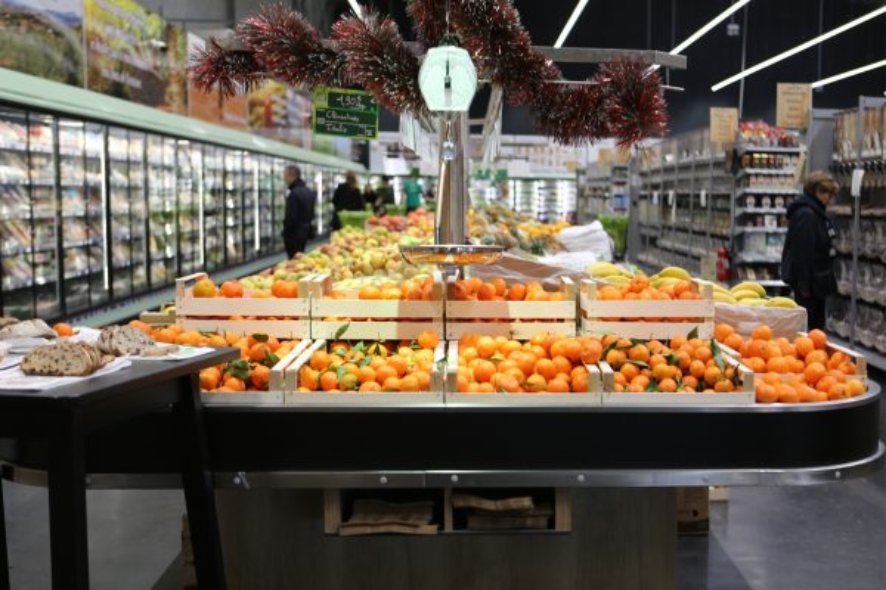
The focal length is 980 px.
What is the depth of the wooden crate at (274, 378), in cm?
292.8
